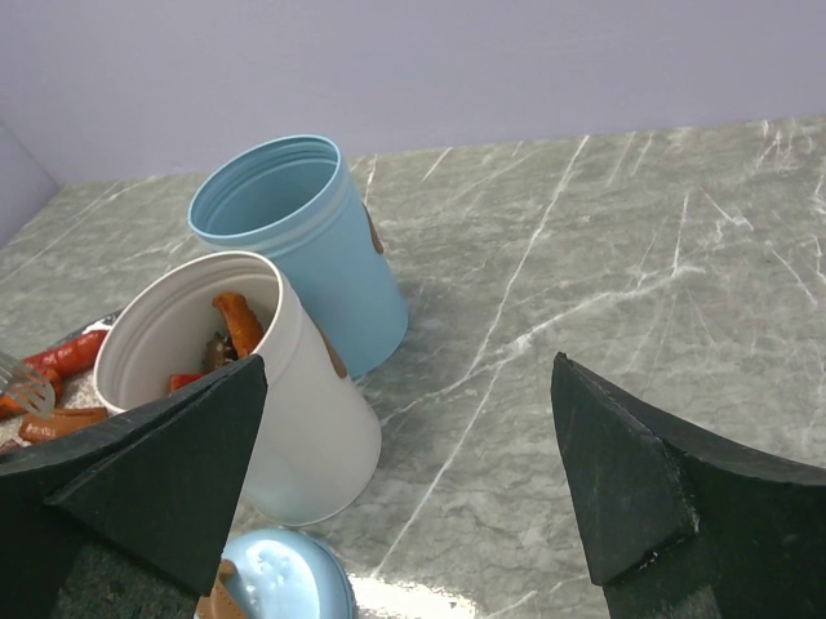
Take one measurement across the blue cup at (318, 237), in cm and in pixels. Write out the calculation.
Real size ≈ 17.7 cm
Opposite edges: (231, 160), (407, 317)
Apparent size = √((407 − 231)² + (317 − 160)²) = 236 px
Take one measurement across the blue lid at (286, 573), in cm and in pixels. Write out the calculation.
Real size ≈ 6.3 cm
Opposite edges: (238, 573), (345, 573)
Apparent size = 345 − 238 = 107 px
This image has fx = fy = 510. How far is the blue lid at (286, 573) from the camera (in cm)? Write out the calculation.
Distance from the camera = focal length × real size ÷ apparent size = 510 × 6.3 ÷ 107 = 30.0 cm
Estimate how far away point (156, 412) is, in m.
0.099
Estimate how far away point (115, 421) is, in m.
0.095
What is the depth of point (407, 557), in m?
0.305
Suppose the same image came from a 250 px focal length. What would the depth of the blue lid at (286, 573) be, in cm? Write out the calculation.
Distance from the camera = focal length × real size ÷ apparent size = 250 × 6.3 ÷ 107 = 14.7 cm
